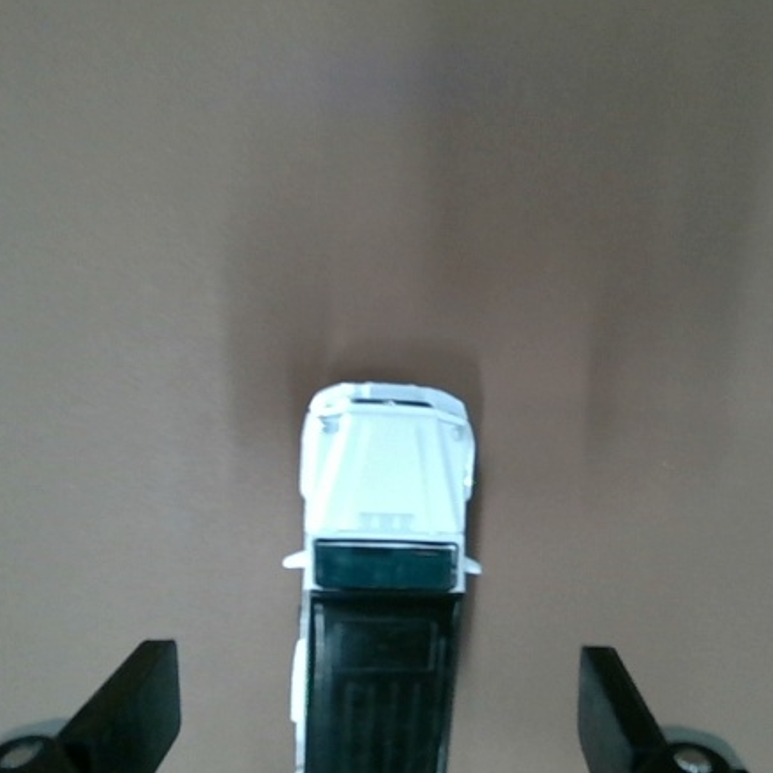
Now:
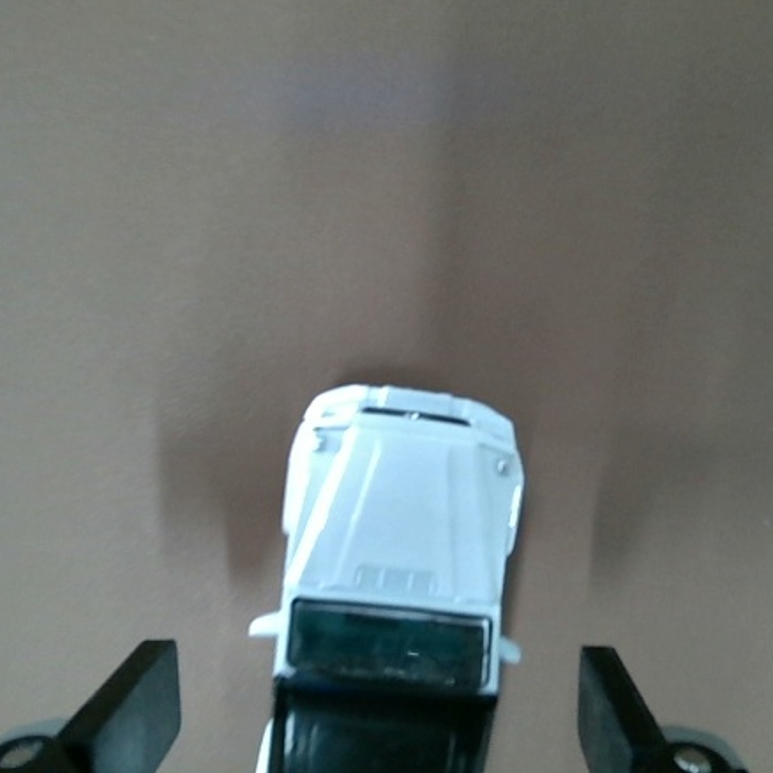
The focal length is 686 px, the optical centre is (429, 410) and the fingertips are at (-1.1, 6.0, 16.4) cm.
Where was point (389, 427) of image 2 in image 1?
[373, 413]
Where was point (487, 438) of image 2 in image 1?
[445, 415]
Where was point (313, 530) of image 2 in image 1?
[324, 491]
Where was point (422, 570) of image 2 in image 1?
[405, 514]
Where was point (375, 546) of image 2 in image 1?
[370, 498]
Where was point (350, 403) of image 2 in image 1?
[343, 396]
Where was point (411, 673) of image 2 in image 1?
[402, 583]
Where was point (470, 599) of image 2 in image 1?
[441, 531]
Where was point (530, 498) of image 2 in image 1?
[485, 458]
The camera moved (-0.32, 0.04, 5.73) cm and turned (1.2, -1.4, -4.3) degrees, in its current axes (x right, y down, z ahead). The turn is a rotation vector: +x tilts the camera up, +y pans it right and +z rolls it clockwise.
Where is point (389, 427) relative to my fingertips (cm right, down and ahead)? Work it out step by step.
Match in image 1: (373, 413)
Lens distortion: small
With the camera's turn undone = (373, 413) rotated by (-1.2, 1.4, 4.3) degrees = (389, 424)
Parallax in y = 424 - 427 = -3 px, too small to triangulate
Estimated depth ≈ 14.4 cm
Right of the camera = (x - centre x) * depth / focal length = (389 - 429) * 14.4 / 686 = -0.8 cm
Down from the camera = (y - centre y) * depth / focal length = (427 - 410) * 14.4 / 686 = 0.4 cm
Offset = (right, down, depth) - fingertips = (-0.8, 0.4, 14.4) - (-1.1, 6.0, 16.4) = (0.3, -5.6, -2.0) cm
If I closed now, would that point be between the fingertips? no
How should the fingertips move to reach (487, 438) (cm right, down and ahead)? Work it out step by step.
Match in image 1: (445, 415)
Lens distortion: small
With the camera's turn undone = (445, 415) rotated by (-1.2, 1.4, 4.3) degrees = (461, 431)
Parallax in x = 461 - 487 = -26 px
Pixels from centre = 461 - 429 = 32 px
Depth = (focal length * move right - pixels from centre * move ahead) / parallax = (686 * (-0.32) - 32 * 5.73) / (-26) = (-219.52 - 183.36) / (-26) = -402.88 / (-26) = 15.5 cm
Right of the camera = (x - centre x) * depth / focal length = (487 - 429) * 15.5 / 686 = 1.3 cm
Down from the camera = (y - centre y) * depth / focal length = (438 - 410) * 15.5 / 686 = 0.6 cm
Offset = (right, down, depth) - fingertips = (1.3, 0.6, 15.5) - (-1.1, 6.0, 16.4) = (2.4, -5.4, -0.9) cm
If I closed now, would that point be between the fingertips? no
